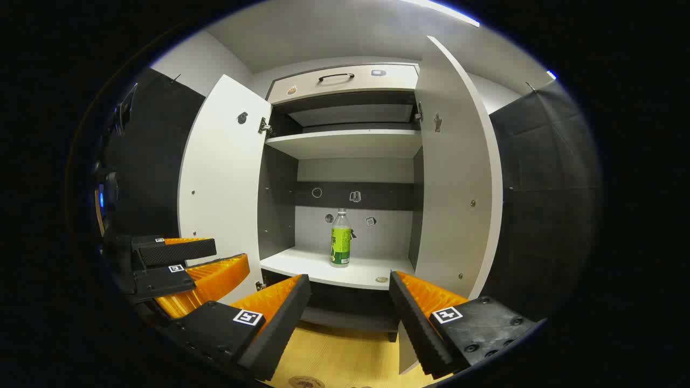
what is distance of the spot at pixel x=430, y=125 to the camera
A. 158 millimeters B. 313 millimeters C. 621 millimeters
B. 313 millimeters
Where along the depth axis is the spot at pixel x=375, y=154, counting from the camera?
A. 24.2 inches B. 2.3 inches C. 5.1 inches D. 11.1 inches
A. 24.2 inches
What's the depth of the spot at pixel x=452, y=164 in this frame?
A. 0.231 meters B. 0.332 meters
A. 0.231 meters
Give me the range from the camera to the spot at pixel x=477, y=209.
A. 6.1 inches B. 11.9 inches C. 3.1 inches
A. 6.1 inches
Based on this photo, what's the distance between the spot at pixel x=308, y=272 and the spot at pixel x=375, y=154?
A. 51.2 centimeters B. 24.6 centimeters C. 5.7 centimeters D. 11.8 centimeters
A. 51.2 centimeters
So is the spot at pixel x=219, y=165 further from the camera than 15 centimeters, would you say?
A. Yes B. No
A. Yes
